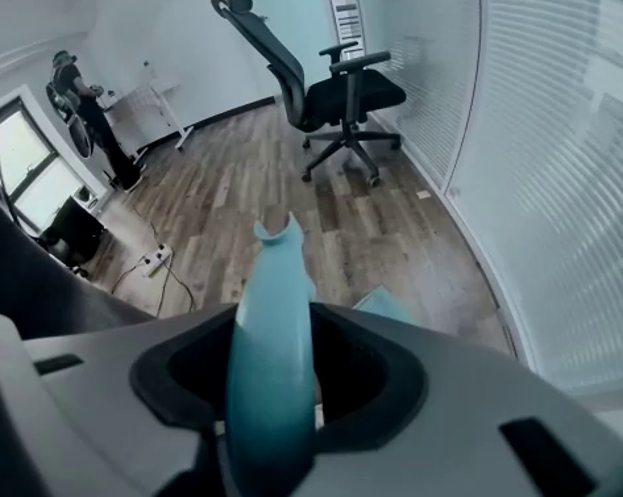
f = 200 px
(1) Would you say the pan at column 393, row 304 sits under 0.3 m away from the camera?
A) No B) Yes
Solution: A) No
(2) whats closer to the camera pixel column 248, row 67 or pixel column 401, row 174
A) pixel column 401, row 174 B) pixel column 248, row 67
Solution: A) pixel column 401, row 174
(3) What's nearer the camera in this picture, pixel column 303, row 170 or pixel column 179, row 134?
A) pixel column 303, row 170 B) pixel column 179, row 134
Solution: A) pixel column 303, row 170
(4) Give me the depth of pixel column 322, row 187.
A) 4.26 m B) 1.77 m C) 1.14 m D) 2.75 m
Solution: C) 1.14 m
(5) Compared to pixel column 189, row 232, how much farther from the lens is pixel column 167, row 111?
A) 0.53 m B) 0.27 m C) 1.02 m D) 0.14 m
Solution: A) 0.53 m
